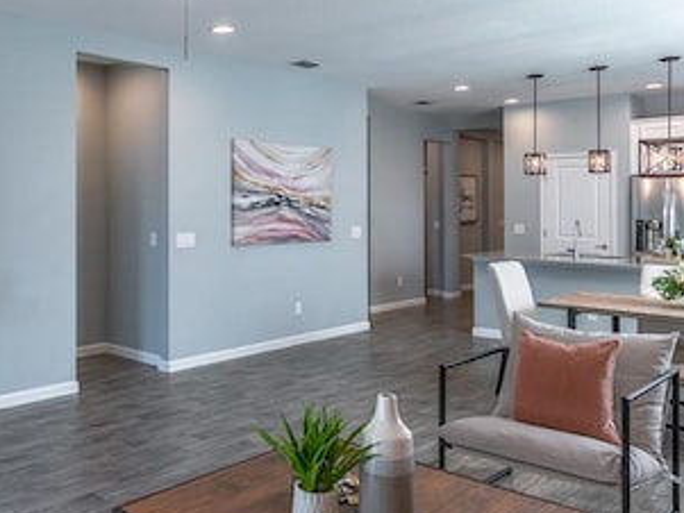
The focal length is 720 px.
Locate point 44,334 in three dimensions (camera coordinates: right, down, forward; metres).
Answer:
(-2.11, 0.56, 4.88)

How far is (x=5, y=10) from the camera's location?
4.33m

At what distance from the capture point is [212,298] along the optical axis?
20.7ft

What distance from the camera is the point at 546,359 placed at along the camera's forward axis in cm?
343

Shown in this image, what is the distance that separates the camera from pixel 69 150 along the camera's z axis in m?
4.90

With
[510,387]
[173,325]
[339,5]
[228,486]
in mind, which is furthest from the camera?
[173,325]

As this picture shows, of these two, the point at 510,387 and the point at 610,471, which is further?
the point at 510,387

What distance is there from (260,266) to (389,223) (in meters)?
3.23

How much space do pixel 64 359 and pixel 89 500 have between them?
1.87 metres

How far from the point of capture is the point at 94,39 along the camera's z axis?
4977mm

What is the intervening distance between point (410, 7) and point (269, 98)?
2314 millimetres

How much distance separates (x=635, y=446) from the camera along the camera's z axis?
334 cm

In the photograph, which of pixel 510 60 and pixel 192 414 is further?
pixel 510 60

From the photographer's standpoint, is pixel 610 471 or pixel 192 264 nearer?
pixel 610 471

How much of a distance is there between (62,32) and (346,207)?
150 inches

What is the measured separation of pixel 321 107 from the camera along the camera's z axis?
24.1 feet

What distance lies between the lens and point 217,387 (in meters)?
5.57

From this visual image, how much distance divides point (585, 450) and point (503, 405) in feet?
1.82

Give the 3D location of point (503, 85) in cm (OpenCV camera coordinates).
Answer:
(168, -186, 792)

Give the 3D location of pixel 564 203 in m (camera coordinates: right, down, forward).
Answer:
(2.54, -0.67, 8.99)

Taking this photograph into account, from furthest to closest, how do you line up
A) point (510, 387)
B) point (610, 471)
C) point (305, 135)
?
point (305, 135) → point (510, 387) → point (610, 471)

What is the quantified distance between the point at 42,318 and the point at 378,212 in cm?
537

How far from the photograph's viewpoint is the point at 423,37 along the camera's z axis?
5552 mm
